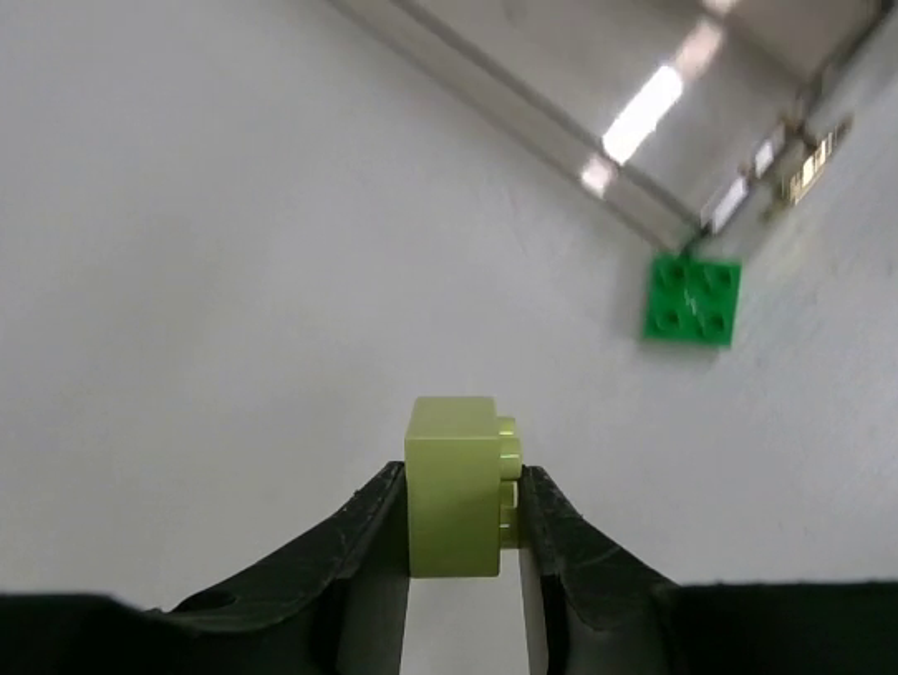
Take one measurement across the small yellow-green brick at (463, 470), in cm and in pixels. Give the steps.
Physical size ≈ 4.1 cm
Opposite edges: (463, 397), (463, 576)
Size in the image = 576 - 397 = 179 px
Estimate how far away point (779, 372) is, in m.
0.247
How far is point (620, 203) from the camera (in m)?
0.248
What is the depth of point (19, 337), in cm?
28.4
